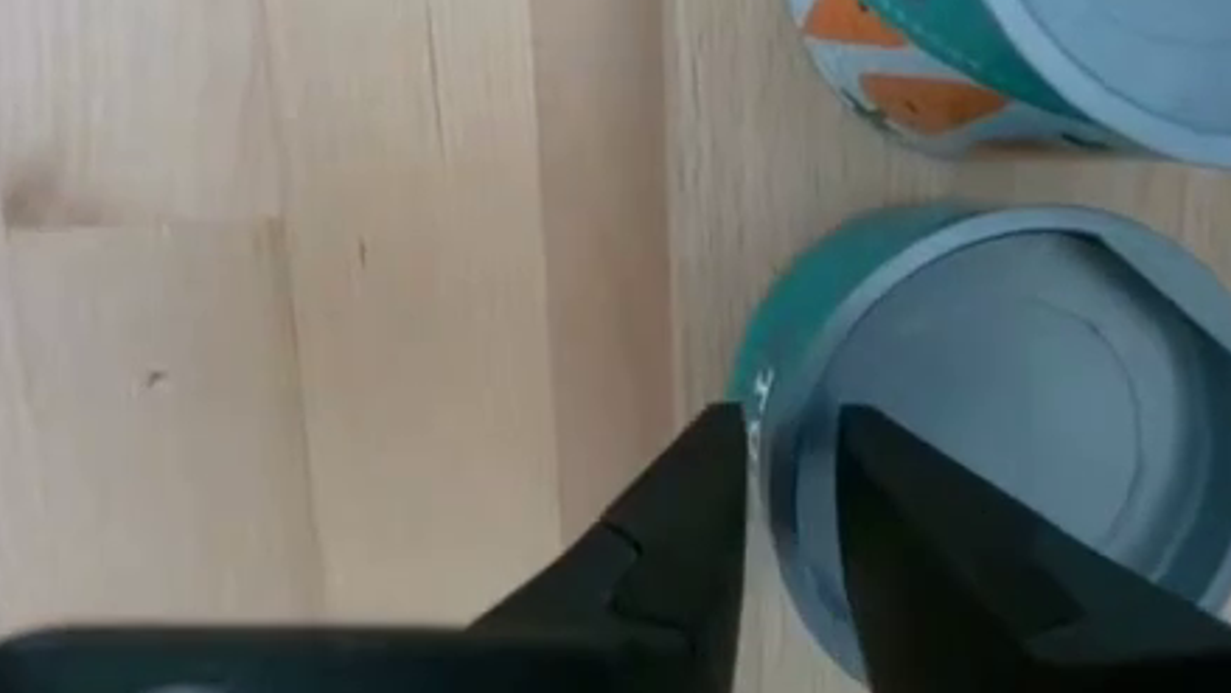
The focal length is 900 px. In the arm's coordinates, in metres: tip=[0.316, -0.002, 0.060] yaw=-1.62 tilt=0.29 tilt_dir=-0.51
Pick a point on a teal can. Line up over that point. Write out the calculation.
Teal can: pixel (1010, 408)
Going straight down, the gripper lands at: (782, 460)
Offset right in the picture: about 0.028 m
Offset up in the picture: about 0.006 m
Picture right, in the arm's axes = (cos(yaw), sin(yaw)) = (cos(-1.62), sin(-1.62)) = (-0.049, -0.999)
Picture up, in the arm's axes = (-sin(yaw), cos(yaw)) = (0.999, -0.049)
Move = offset right * picture right + offset up * picture up = 0.028 * (-0.049, -0.999) + 0.006 * (0.999, -0.049) = (0.005, -0.028) m
New position = tip + move = (0.316, -0.002) + (0.005, -0.028) = (0.321, -0.030) m
Distance to move = sqrt(0.005^2 + (-0.028)^2) = 0.028 m
Lined up before the move (within 0.02 m)? 0.028 >= 0.02, so no
